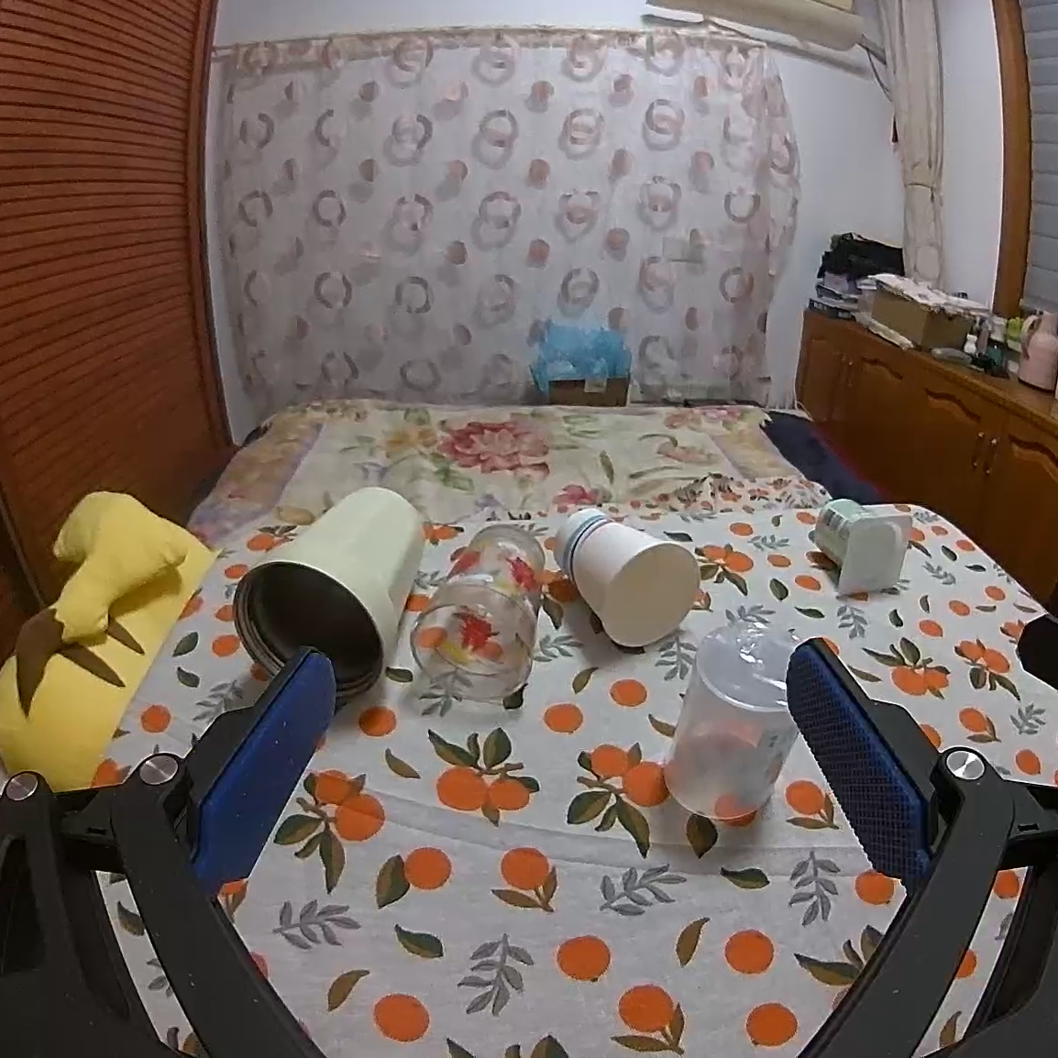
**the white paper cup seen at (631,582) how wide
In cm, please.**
About 6.1 centimetres across.

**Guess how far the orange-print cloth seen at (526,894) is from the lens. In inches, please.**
It's roughly 7.6 inches from the lens.

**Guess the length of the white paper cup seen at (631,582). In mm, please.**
93 millimetres.

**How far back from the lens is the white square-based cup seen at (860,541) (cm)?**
37.3 centimetres from the camera.

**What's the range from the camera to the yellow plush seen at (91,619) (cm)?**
39.0 centimetres, roughly.

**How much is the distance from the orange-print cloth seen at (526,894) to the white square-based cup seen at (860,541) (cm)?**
32.4 centimetres

